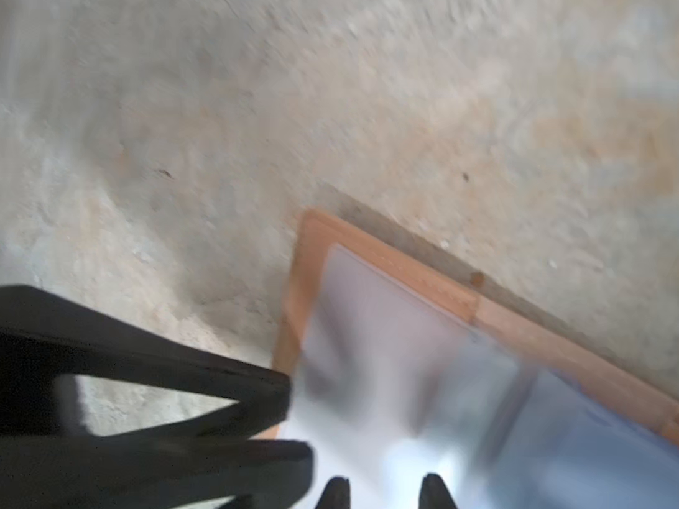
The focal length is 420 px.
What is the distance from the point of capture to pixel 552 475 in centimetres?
9.1

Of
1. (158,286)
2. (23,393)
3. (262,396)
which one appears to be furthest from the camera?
(158,286)

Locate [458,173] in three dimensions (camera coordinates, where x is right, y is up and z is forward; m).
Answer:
(0.031, 0.019, 0.105)

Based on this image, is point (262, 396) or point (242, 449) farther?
point (262, 396)

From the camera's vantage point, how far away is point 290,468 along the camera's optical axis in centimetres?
10.3

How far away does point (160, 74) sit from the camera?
186mm

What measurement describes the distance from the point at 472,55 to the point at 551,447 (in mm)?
89

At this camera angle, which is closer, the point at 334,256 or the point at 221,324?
the point at 334,256

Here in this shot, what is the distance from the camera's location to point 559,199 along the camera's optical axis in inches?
3.56

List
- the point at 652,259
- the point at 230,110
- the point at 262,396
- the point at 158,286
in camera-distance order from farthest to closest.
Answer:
the point at 158,286 → the point at 230,110 → the point at 262,396 → the point at 652,259

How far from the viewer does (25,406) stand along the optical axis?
0.108 m

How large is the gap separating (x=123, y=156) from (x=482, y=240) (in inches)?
7.14

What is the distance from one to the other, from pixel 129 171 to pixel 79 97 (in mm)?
59

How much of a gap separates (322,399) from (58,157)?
0.222m

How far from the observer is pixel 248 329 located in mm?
166

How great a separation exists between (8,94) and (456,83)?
1.047 ft

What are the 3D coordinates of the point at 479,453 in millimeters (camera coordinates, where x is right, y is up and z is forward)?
(36, -47, 103)

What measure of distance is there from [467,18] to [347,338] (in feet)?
0.287

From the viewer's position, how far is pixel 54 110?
25.6cm

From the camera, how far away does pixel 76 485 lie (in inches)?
3.00

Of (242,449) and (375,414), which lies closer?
(242,449)

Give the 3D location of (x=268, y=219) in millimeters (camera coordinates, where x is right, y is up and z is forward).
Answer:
(-25, 11, 152)

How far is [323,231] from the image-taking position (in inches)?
5.28
